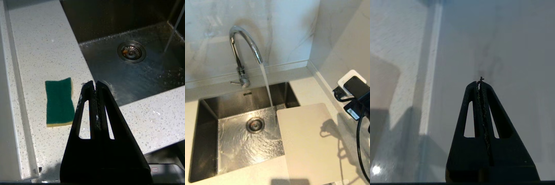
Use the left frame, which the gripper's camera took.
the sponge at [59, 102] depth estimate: 13 inches
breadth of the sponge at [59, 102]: 2 inches
